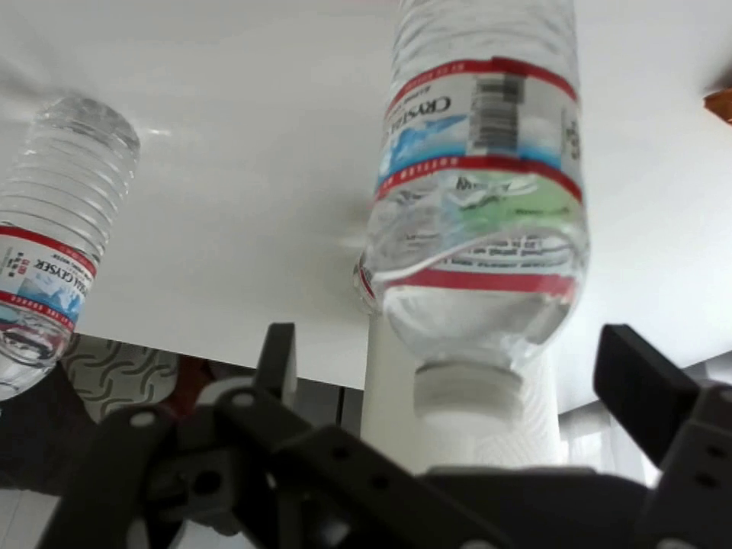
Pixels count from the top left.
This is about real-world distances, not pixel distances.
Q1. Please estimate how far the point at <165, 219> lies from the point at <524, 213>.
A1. 36.0 cm

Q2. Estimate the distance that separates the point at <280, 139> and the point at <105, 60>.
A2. 10.8 cm

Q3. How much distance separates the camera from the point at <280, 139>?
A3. 35.5 cm

